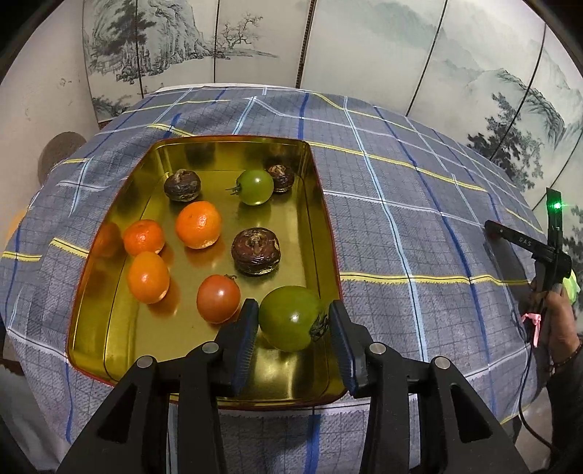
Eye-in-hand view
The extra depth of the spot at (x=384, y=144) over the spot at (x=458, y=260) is 6 inches.
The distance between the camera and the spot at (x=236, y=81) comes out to 33 inches.
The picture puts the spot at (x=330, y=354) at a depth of 6 inches.
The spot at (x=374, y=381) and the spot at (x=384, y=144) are 16 inches apart.
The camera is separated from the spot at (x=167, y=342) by 5 inches.
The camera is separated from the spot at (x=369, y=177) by 11 inches.
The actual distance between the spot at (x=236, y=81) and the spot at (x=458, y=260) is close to 44 inches.
